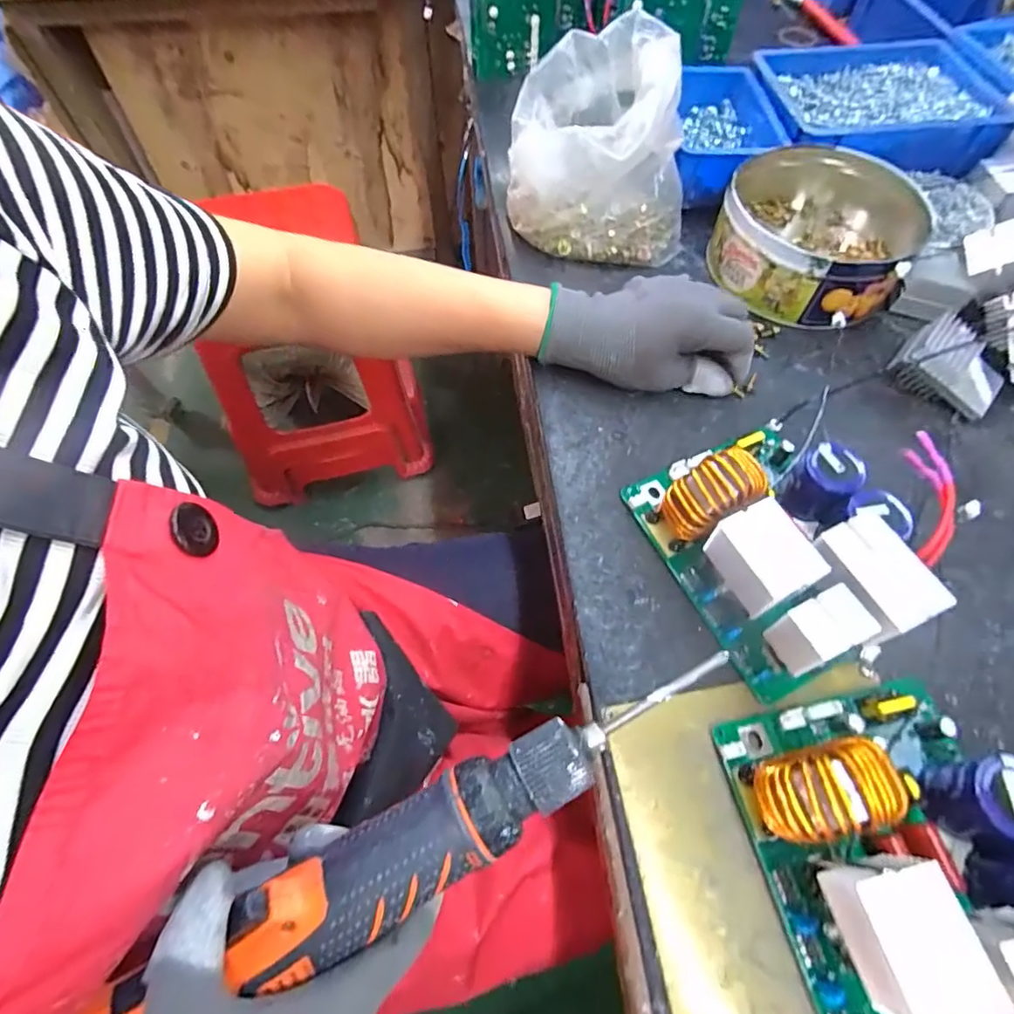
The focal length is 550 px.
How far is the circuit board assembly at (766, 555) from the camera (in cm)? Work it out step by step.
Edge pixels: (689, 600), (949, 466)
True span ≈ 16.7 cm
Span in the image = √((949 - 689)² + (600 - 466)²) = 292 px
Depth = focal length × true span / span in the image = 550 × 16.7 / 292 = 31.5 cm
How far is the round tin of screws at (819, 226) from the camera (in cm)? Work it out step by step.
Edge pixels: (710, 237), (930, 237)
True span ≈ 18.1 cm
Span in the image = 930 - 710 = 220 px
Depth = focal length × true span / span in the image = 550 × 18.1 / 220 = 45.2 cm
